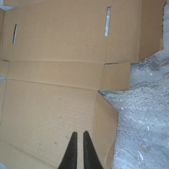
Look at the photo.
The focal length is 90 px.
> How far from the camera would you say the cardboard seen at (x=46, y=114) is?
approx. 22cm
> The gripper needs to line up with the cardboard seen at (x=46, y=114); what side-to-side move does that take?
left 8cm
